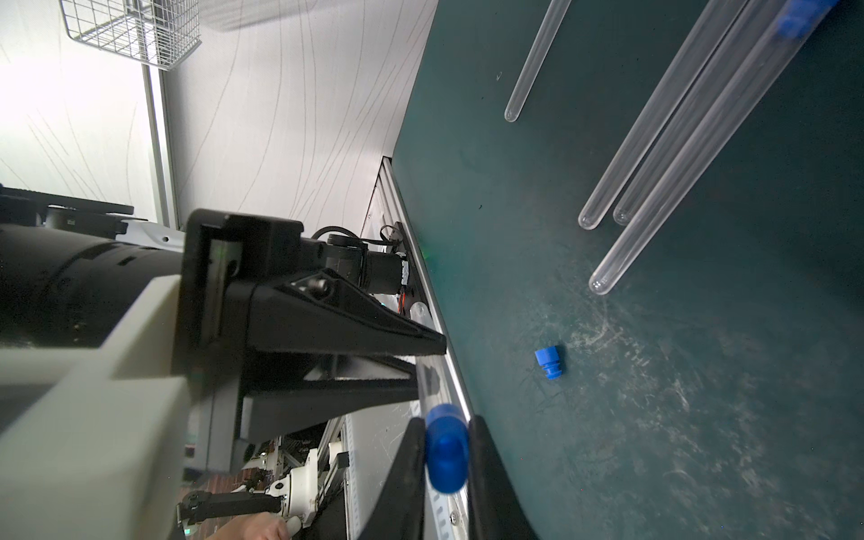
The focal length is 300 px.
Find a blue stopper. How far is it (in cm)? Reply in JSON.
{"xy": [445, 420], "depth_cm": 8.6}
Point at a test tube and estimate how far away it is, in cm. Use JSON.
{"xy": [757, 83], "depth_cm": 14.5}
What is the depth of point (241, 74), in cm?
50.7
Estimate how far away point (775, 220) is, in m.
0.136
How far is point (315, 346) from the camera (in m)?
0.117
